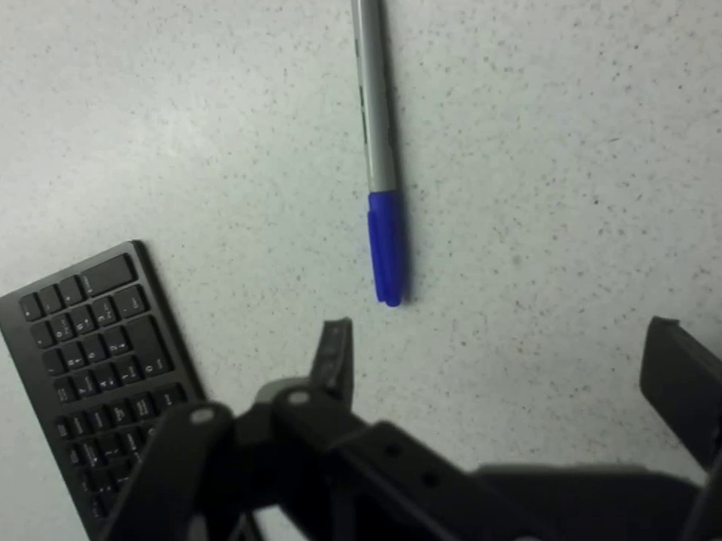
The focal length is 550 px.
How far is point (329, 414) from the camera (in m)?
0.110
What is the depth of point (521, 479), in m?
0.094
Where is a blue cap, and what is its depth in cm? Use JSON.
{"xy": [384, 200], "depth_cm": 23.3}
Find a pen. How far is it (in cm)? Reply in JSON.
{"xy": [368, 40], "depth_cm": 22.4}
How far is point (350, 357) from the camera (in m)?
0.150
